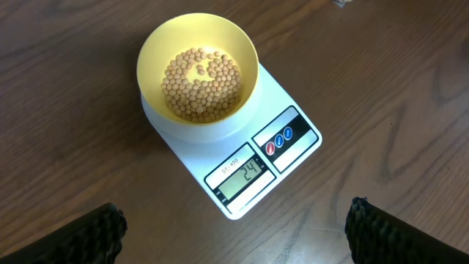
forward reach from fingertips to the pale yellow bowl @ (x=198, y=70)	20.6 cm
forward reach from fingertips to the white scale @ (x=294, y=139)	18.6 cm
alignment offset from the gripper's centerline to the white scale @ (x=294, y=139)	7.1 cm to the right and 6.4 cm down
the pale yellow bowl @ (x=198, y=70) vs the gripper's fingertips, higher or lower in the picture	higher
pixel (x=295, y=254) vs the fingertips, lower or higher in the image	lower
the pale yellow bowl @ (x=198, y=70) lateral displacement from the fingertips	4.4 cm to the left
